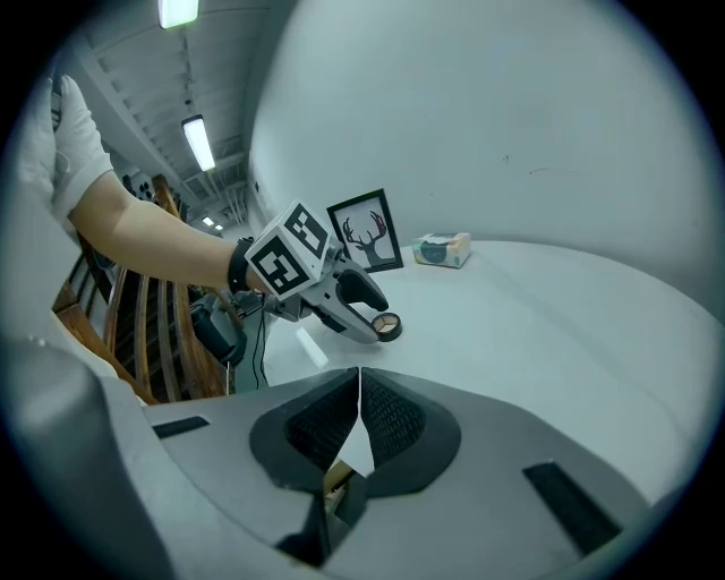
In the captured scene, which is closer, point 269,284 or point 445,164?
point 269,284

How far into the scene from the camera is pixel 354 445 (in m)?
0.14

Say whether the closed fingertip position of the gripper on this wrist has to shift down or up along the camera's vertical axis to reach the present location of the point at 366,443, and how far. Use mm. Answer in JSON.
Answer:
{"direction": "down", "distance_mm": 110}

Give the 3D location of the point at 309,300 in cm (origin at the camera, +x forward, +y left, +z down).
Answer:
(18.1, 5.8, 1.6)

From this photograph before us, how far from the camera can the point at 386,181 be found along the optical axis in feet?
1.98

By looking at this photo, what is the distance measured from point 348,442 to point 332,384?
133 millimetres

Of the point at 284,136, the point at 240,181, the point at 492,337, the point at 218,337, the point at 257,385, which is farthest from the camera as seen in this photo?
the point at 240,181

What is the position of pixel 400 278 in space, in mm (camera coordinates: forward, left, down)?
(405, -90, -20)

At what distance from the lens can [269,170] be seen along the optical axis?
1.53 metres

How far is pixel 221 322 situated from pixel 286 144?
1.73 metres

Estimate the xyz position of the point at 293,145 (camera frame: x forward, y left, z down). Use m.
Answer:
(0.940, 0.476, -0.974)

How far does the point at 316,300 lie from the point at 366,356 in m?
0.12

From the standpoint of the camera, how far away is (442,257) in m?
0.36

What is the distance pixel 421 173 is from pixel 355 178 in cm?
35.9

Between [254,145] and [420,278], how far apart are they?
97.45 inches

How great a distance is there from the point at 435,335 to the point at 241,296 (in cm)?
283.2

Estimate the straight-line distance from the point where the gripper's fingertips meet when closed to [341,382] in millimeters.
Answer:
20

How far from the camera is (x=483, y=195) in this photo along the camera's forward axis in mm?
379

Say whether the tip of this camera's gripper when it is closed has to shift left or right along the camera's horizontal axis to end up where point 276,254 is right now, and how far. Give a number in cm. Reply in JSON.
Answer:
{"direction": "left", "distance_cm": 7.3}

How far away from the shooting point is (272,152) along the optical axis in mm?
1240

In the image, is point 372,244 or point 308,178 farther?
point 308,178

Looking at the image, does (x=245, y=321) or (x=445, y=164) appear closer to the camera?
(x=445, y=164)

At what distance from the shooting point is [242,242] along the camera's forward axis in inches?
7.48

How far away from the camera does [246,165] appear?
7.169ft

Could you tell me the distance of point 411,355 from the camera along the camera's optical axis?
0.22 metres

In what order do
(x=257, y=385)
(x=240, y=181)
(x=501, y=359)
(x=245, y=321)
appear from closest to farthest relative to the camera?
1. (x=501, y=359)
2. (x=257, y=385)
3. (x=245, y=321)
4. (x=240, y=181)

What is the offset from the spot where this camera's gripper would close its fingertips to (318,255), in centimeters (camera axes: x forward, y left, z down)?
(6.4, 3.8, -8.5)
